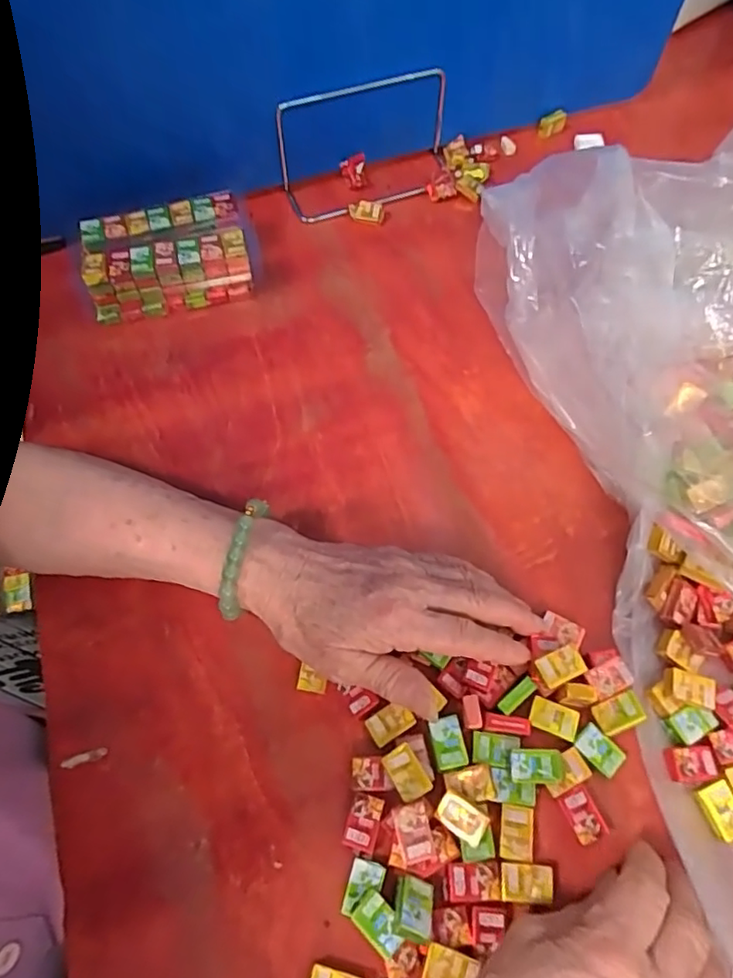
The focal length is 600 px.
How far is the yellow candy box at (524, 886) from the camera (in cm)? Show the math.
Edge pixels: (500, 884), (554, 884)
Physical span ≈ 2.7 cm
Span in pixels = 554 - 500 = 54 px
Depth = focal length * physical span / span in pixels = 600 * 2.7 / 54 = 30.0 cm
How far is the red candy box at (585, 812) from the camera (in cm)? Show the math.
Edge pixels: (568, 791), (596, 841)
Physical span ≈ 3.0 cm
Span in pixels = sqrt((596 - 568)^2 + (841 - 791)^2) = 57 px
Depth = focal length * physical span / span in pixels = 600 * 3.0 / 57 = 31.6 cm
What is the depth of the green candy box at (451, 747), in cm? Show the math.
Edge pixels: (441, 717), (455, 770)
Physical span ≈ 2.9 cm
Span in pixels = sqrt((455 - 441)^2 + (770 - 717)^2) = 55 px
Depth = focal length * physical span / span in pixels = 600 * 2.9 / 55 = 31.6 cm
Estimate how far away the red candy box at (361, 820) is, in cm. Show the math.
Edge pixels: (370, 795), (356, 852)
Physical span ≈ 3.1 cm
Span in pixels = sqrt((370 - 356)^2 + (852 - 795)^2) = 59 px
Depth = focal length * physical span / span in pixels = 600 * 3.1 / 59 = 31.5 cm
